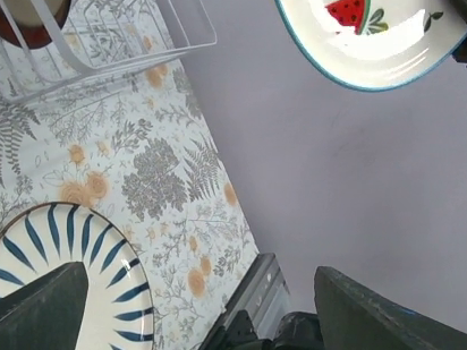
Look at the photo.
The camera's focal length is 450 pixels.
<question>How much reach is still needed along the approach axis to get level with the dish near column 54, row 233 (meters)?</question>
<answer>0.166</answer>
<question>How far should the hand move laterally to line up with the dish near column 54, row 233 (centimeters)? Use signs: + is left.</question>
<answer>+13.4</answer>
